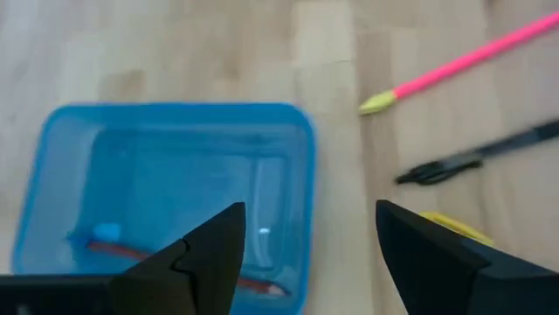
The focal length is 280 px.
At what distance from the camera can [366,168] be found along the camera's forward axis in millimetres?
192

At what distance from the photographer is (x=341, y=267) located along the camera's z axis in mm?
185

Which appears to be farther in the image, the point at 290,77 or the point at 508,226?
the point at 290,77

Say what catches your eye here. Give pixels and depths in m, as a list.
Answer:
- red pencil [121, 250]: 0.222 m

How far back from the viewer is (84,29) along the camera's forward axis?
27.6cm

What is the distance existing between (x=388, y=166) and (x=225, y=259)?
0.141 m

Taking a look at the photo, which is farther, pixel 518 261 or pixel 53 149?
pixel 53 149

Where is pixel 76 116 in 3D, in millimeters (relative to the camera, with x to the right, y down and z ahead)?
(-189, -40, 258)

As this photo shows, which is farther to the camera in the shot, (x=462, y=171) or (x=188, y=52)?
(x=188, y=52)

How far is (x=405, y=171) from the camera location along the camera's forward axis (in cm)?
18.6

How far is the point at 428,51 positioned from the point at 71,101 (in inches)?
12.19

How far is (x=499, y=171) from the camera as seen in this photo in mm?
174

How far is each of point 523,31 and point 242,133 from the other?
0.658 ft

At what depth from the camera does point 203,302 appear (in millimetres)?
65

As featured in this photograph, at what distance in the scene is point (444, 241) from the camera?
0.235 ft

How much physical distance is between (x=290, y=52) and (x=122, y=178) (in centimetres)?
17.2

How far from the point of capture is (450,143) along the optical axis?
0.183m

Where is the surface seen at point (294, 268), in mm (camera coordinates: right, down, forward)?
(9, 72, 190)
